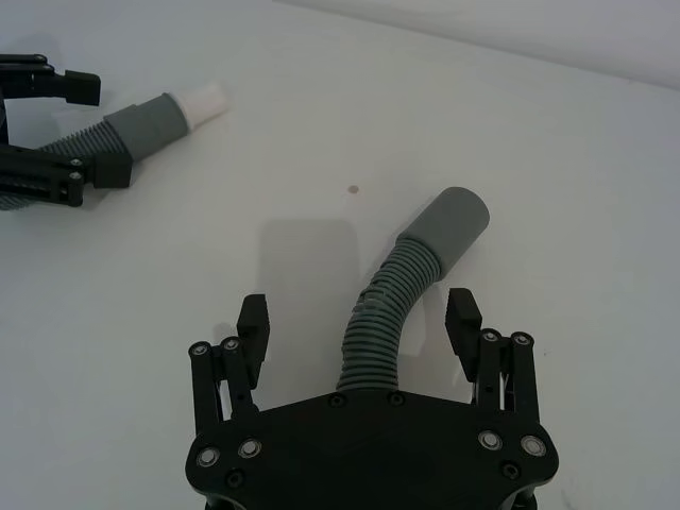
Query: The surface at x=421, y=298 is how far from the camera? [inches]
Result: 7 in
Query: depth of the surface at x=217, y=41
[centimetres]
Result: 28 cm
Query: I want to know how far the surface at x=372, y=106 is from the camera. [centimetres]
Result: 25 cm
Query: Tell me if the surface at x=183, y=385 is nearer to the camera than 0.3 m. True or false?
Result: True
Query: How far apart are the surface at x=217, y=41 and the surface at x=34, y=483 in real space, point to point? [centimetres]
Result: 27 cm
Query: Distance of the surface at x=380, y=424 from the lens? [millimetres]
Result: 107 mm
